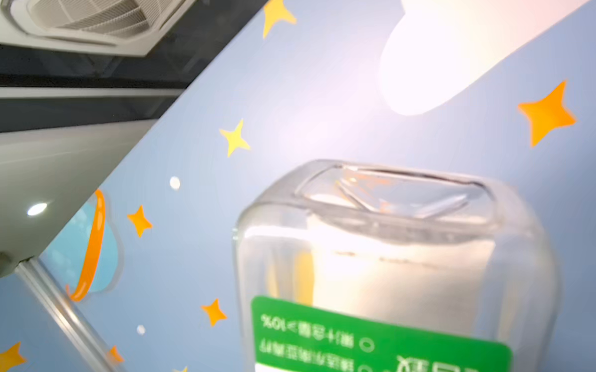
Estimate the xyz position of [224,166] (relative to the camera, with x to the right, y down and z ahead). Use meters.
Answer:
(-0.115, -0.029, 0.600)

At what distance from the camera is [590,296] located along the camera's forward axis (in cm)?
39.5

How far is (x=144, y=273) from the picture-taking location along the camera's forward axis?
2.406 feet

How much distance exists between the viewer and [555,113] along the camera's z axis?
14.78 inches

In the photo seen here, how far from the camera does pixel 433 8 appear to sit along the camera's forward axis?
1.361ft

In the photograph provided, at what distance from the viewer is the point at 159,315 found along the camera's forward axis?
2.439ft

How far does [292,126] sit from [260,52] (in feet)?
0.364

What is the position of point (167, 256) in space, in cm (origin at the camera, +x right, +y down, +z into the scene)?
(-24.1, 12.8, 69.7)

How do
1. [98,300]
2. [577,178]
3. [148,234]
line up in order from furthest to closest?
[98,300], [148,234], [577,178]

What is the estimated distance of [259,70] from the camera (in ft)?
1.767

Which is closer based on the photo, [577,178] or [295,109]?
[577,178]

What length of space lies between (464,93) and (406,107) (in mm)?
79

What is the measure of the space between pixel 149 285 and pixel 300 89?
1.607 ft

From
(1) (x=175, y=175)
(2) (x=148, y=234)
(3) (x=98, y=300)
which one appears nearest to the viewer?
(1) (x=175, y=175)

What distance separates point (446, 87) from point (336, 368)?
44.0 centimetres

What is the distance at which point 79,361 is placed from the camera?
33.05 inches

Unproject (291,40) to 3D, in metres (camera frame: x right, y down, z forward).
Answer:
(-0.003, -0.195, 0.506)

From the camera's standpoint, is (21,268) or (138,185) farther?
(21,268)

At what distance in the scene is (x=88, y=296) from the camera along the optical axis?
0.817m

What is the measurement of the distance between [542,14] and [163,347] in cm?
86.3

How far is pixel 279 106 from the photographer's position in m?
0.537

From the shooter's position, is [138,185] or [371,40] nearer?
[371,40]

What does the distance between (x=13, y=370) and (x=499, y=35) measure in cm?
103.2
